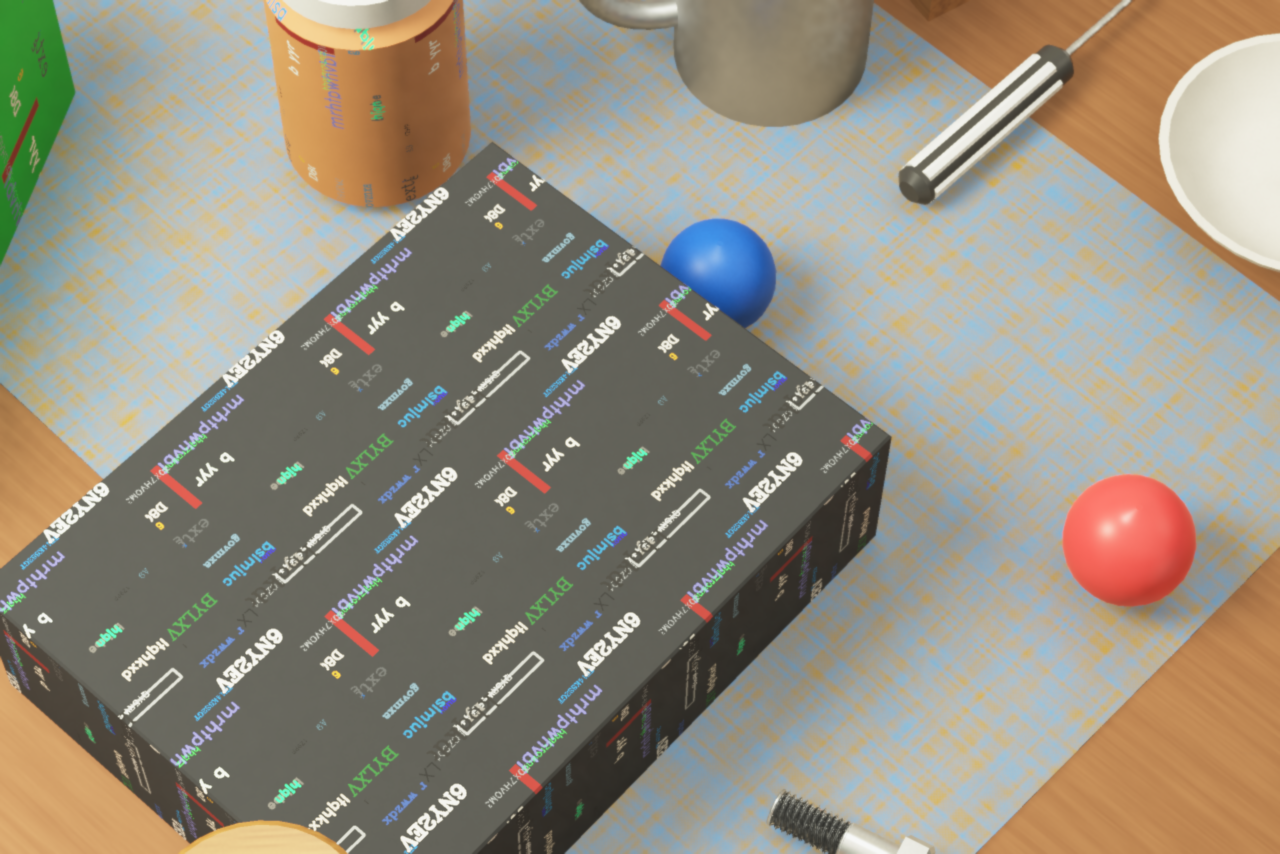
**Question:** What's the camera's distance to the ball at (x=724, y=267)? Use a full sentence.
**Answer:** From the lens, the ball at (x=724, y=267) is about 36.2 in away.

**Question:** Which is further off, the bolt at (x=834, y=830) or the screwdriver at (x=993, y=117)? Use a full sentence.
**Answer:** Out of the bolt at (x=834, y=830) and the screwdriver at (x=993, y=117), the one further from the camera is the screwdriver.

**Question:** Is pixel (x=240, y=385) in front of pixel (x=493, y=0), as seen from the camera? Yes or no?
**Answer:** Yes.

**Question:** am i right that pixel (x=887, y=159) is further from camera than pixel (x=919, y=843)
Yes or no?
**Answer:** Yes.

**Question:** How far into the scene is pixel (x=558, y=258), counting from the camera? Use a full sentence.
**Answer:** The distance from the camera to pixel (x=558, y=258) is 35.1 in.

